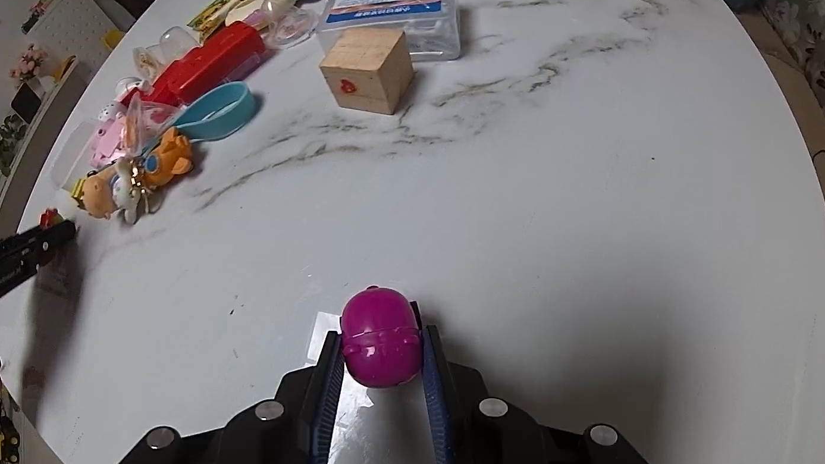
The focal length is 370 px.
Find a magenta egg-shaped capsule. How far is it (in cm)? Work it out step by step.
Pixel: (376, 316)
Opposite edges: (376, 286), (384, 388)
Size in the image = sqrt((384 - 376)^2 + (388 - 286)^2) = 102 px
Real size: about 3.3 cm
Depth = focal length * real size / size in the image = 370 * 3.3 / 102 = 12.0 cm
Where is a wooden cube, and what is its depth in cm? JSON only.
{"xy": [368, 77], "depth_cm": 16.7}
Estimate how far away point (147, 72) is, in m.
0.26
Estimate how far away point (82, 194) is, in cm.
20.6
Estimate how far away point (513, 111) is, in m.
0.17
